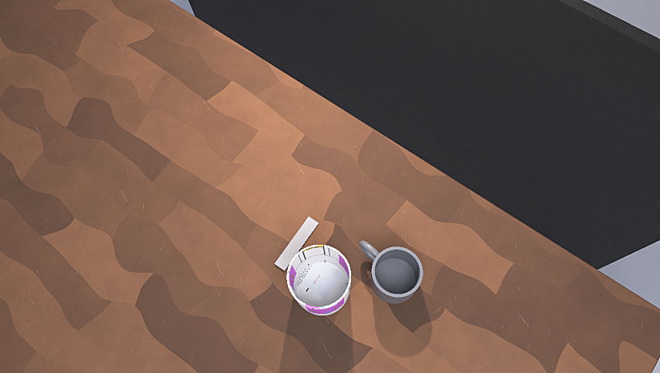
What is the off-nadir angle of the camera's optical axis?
~20 deg.
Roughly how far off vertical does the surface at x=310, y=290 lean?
~90 deg.
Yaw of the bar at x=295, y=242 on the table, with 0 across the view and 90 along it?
~56 deg.
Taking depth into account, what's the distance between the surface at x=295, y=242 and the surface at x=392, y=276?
~159 millimeters.
